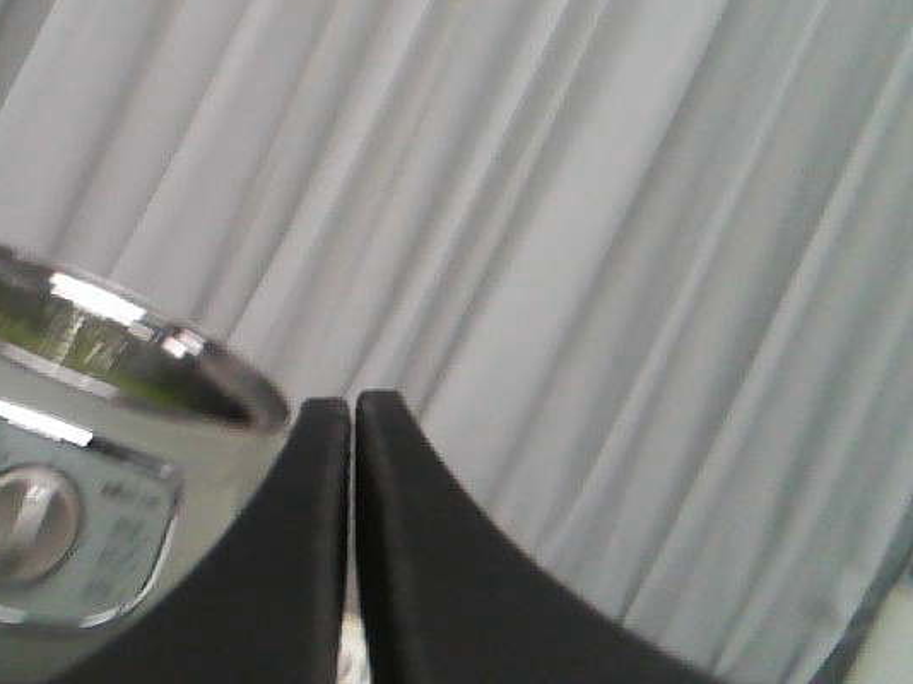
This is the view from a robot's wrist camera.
Operator: The pot @ (9,447): still ahead of the fingertips after they advance 3 inches in the direction they face? Reply YES or NO.
Robot: YES
Operator: Right or left: which way to slide the gripper toward the pot @ (9,447)?
Robot: left
